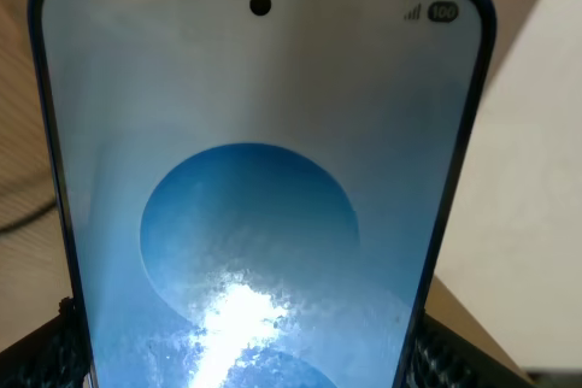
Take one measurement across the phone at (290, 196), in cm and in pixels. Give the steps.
Actual size ≈ 7.6 cm
Edges: (58, 196), (452, 196)
Size in the image = 452 − 58 = 394 px
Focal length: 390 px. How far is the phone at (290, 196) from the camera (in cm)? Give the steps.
Distance = focal length × actual size / size in the image = 390 × 7.6 / 394 = 7.5 cm
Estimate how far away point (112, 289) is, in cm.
8.4
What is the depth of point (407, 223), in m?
0.076
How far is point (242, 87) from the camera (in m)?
0.068
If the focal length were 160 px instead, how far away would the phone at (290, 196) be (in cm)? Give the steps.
Distance = focal length × actual size / size in the image = 160 × 7.6 / 394 = 3.1 cm
